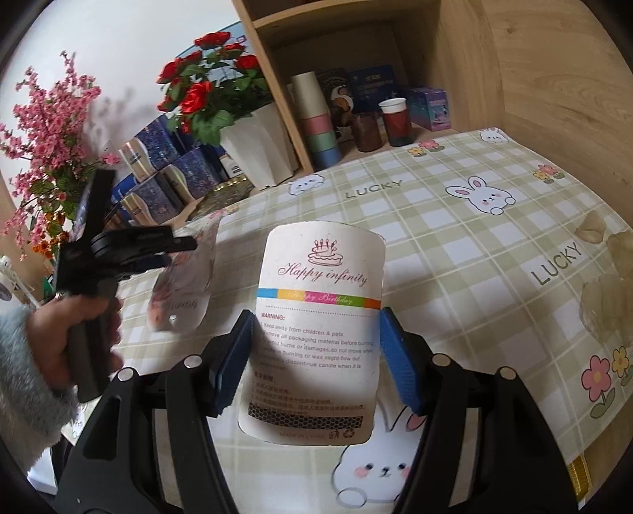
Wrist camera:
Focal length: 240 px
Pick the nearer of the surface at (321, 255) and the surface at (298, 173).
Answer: the surface at (321, 255)
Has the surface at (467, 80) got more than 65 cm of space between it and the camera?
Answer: no
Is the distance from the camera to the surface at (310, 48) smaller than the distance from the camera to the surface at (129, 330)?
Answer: no
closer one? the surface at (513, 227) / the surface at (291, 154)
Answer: the surface at (513, 227)
